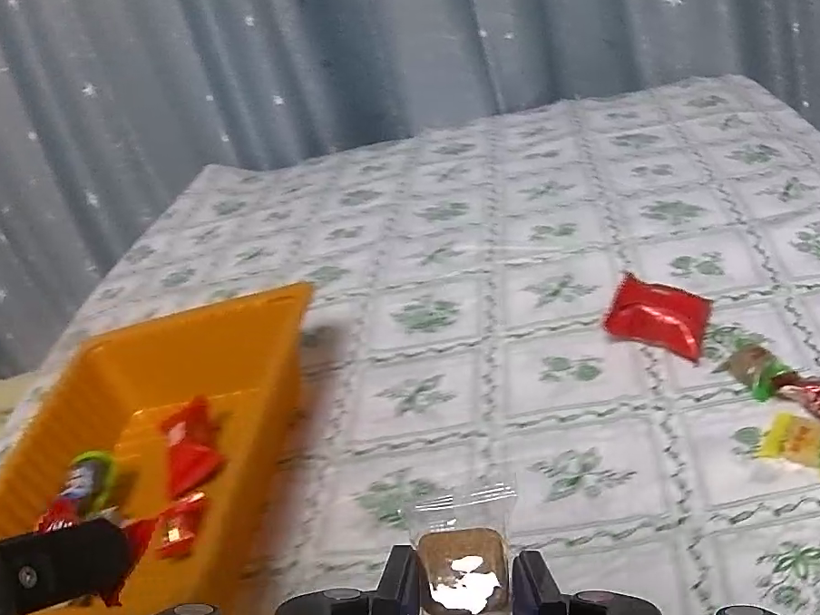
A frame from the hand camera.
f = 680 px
the red packet near (656, 314)-the orange tray near (232, 351) closer to camera: The red packet
the red packet near (656, 314) est. width: 4 centimetres
